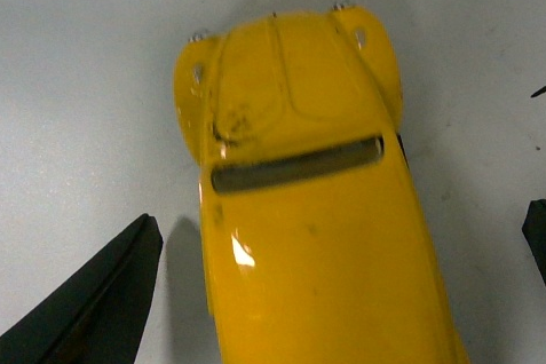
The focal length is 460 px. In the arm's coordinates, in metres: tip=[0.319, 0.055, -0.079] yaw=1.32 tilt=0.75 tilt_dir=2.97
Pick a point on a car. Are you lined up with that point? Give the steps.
Car: pixel (309, 218)
Where the gripper would land if it went straight down: (322, 221)
Offset right in the picture ≈ -0.002 m
Offset up in the picture ≈ 0.000 m
Picture right, in the arm's axes = (cos(yaw), sin(yaw)) = (cos(1.32), sin(1.32)) = (0.248, 0.969)
Picture up, in the arm's axes = (-sin(yaw), cos(yaw)) = (-0.969, 0.248)
Move = offset right × picture right + offset up × picture up = -0.002 × (0.248, 0.969) + 0.000 × (-0.969, 0.248) = (0.000, -0.002) m
Goal = tip + move = (0.319, 0.055) + (0.000, -0.002) = (0.319, 0.053) m
Distance to move = √(0.000² + (-0.002)²) = 0.002 m
Lined up (within 0.02 m)? 0.002 < 0.02, so yes
